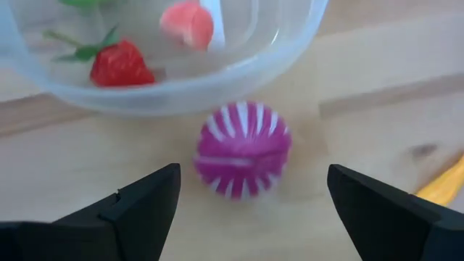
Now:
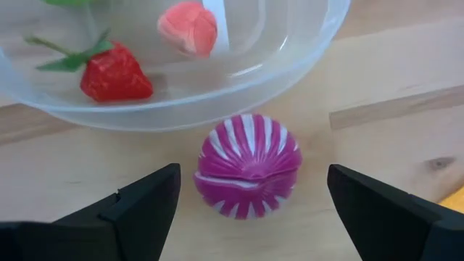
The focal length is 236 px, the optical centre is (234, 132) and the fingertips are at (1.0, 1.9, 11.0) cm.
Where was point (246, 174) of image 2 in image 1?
[240, 153]
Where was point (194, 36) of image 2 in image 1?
[192, 31]
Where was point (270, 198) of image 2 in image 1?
[262, 175]
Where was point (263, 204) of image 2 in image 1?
[256, 181]
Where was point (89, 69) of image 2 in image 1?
[98, 60]
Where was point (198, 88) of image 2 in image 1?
[196, 78]
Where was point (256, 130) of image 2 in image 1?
[249, 115]
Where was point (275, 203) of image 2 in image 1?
[267, 181]
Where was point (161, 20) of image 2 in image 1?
[162, 18]
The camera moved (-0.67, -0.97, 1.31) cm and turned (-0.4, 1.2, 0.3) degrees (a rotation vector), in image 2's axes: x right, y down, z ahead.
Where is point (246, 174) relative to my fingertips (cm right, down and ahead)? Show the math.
In image 1: (240, 153)
Lens distortion: small
Without the rotation = (240, 153) rotated by (0.4, -1.2, -0.3) degrees = (235, 151)
Disparity in y = 151 − 174 = -23 px
Pixels from centre = 151 − 132 = 19 px
Depth = (focal length × move down − pixels from centre × move ahead) ÷ disparity = (236 × (-0.97) − 19 × 1.31) ÷ (-23) = (-228.92 − 24.89) ÷ (-23) = -253.81 ÷ (-23) = 11.0 cm
Right of the camera = (x − centre x) × depth ÷ focal length = (246 − 234) × 11.0 ÷ 236 = 0.6 cm
Down from the camera = (y − centre y) × depth ÷ focal length = (174 − 132) × 11.0 ÷ 236 = 2.0 cm
Offset = (right, down, depth) − fingertips = (0.6, 2.0, 11.0) − (1.0, 1.9, 11.0) = (-0.4, 0.1, 0.0) cm
Between the fingers? yes
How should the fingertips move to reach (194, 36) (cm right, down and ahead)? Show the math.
In image 1: (192, 31)
Lens distortion: small
Without the rotation = (192, 31) rotated by (0.4, -1.2, -0.3) degrees = (186, 29)
Disparity in x = 186 − 194 = -8 px, too small to triangulate
Depth by eye ≈ 11.5 cm
Right of the camera = (x − centre x) × depth ÷ focal length = (194 − 234) × 11.5 ÷ 236 = -1.9 cm
Down from the camera = (y − centre y) × depth ÷ focal length = (36 − 132) × 11.5 ÷ 236 = -4.7 cm
Offset = (right, down, depth) − fingertips = (-1.9, -4.7, 11.5) − (1.0, 1.9, 11.0) = (-2.9, -6.6, 0.5) cm
Between the fingers? no
